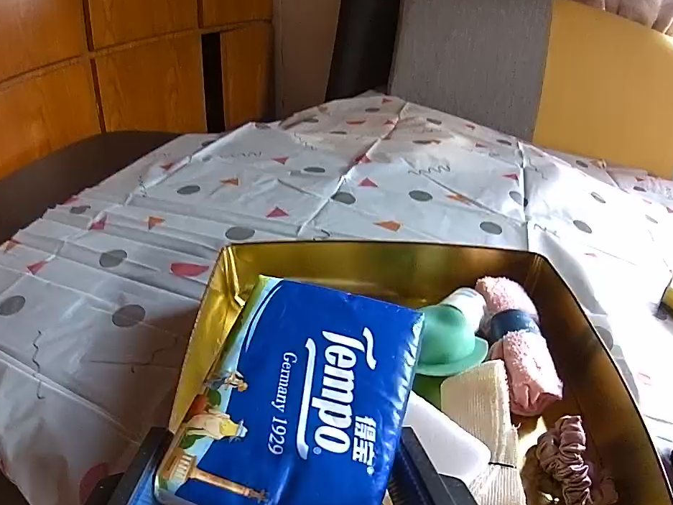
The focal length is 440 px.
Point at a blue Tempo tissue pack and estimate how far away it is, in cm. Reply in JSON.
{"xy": [279, 455], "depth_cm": 9.4}
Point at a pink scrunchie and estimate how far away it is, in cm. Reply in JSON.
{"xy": [562, 445], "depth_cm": 21.7}
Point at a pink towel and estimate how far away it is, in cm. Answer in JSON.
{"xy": [534, 384], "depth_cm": 24.3}
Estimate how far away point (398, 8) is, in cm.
94.9
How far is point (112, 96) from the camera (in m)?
0.874
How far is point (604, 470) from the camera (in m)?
0.214
